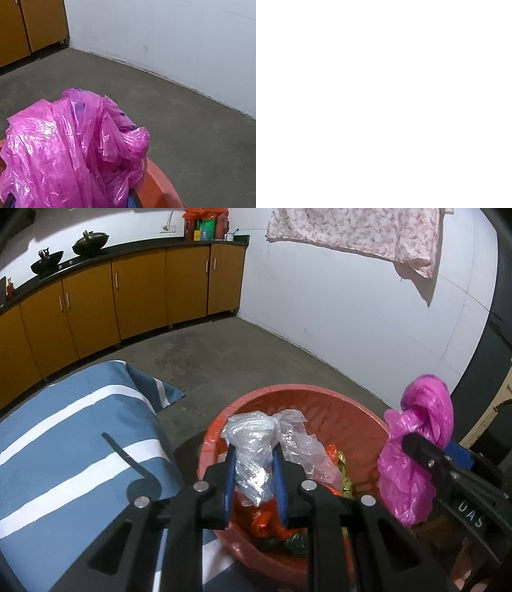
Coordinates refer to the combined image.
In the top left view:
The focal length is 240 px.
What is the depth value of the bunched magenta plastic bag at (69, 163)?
approximately 9.3 centimetres

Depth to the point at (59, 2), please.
approximately 169.5 centimetres

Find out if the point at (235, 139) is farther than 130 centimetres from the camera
no

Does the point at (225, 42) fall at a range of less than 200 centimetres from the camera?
yes

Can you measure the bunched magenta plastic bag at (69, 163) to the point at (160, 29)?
approximately 130.0 centimetres

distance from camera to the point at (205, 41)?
approximately 114.2 centimetres

